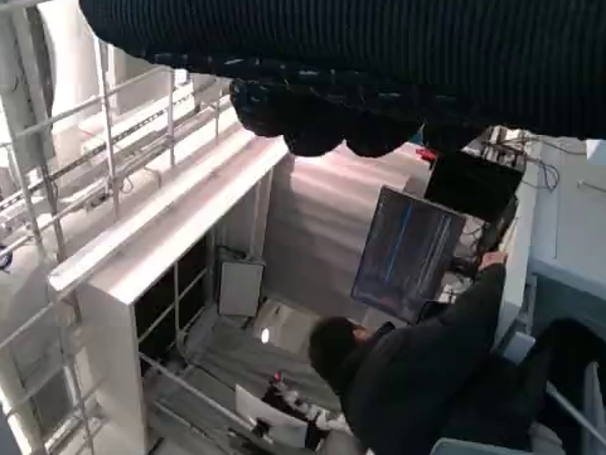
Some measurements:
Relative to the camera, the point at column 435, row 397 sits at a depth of 44.4 inches.
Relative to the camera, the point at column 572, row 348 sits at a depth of 45.2 inches.
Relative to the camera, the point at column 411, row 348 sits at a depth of 45.3 inches.
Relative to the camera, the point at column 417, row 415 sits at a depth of 45.0 inches.
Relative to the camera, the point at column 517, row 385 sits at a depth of 42.7 inches.
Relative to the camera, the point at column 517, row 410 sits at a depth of 41.7 inches.
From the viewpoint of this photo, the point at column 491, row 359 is 44.4 inches away.
